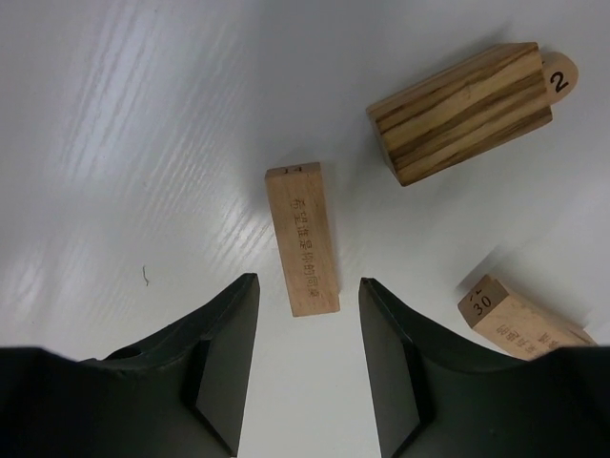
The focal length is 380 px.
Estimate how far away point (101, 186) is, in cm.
17.4
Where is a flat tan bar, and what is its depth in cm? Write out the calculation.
Location: (303, 239)
Opposite edges: (292, 165), (315, 315)
Apparent size = √((315 − 292)² + (315 − 165)²) = 152 px
True size ≈ 7.5 cm
Distance = focal length × true size / apparent size = 380 × 7.5 / 152 = 18.8 cm
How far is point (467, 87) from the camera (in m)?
0.130
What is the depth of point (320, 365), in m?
0.224
